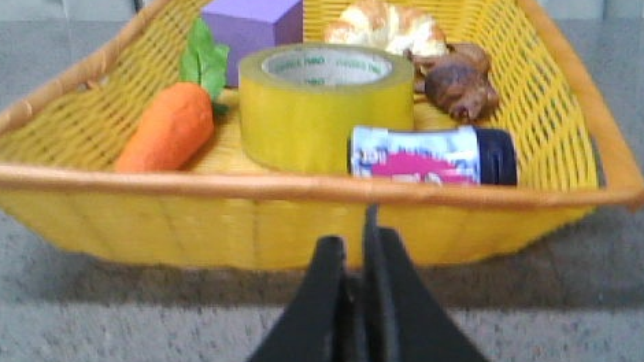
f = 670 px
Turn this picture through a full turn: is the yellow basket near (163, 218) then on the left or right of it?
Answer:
Left
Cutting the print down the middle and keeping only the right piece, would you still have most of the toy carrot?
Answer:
No
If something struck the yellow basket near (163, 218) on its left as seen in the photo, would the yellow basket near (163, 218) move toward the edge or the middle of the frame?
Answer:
The middle
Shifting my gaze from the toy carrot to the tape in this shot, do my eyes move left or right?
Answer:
Right
